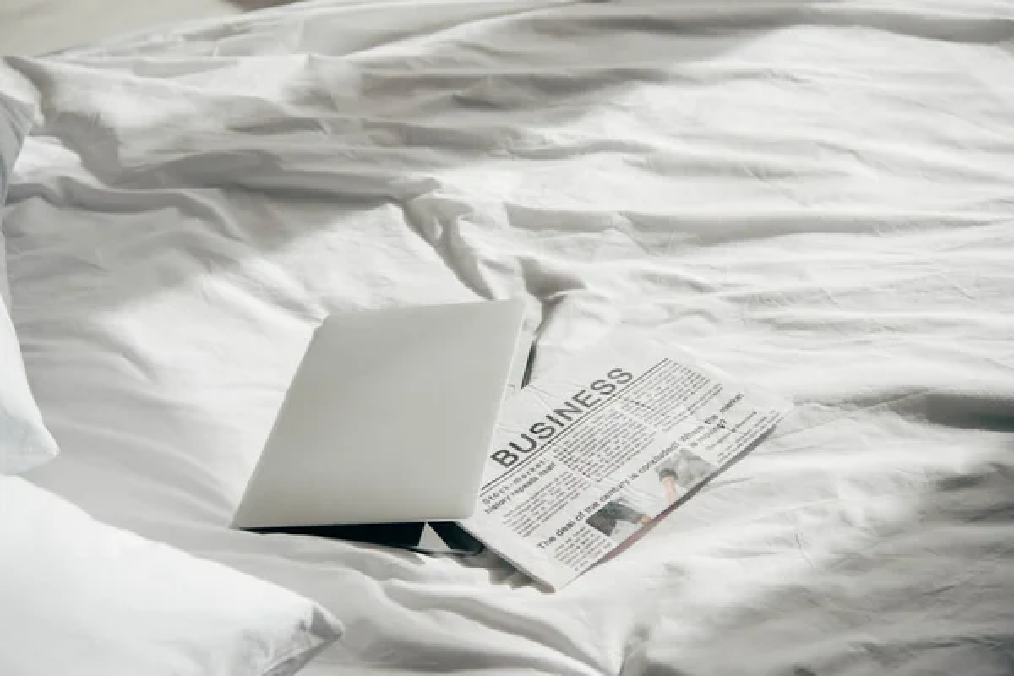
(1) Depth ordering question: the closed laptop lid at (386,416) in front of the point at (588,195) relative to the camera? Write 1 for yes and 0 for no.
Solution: 1
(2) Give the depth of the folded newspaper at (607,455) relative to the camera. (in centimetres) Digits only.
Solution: 156
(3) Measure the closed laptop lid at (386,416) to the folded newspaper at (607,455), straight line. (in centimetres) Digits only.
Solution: 21
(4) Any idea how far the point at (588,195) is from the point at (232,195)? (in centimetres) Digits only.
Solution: 40
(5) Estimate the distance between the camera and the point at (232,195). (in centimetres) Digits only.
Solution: 194
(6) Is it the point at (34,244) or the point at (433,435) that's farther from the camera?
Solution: point at (34,244)
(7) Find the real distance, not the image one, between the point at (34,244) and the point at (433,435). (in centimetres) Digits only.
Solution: 56
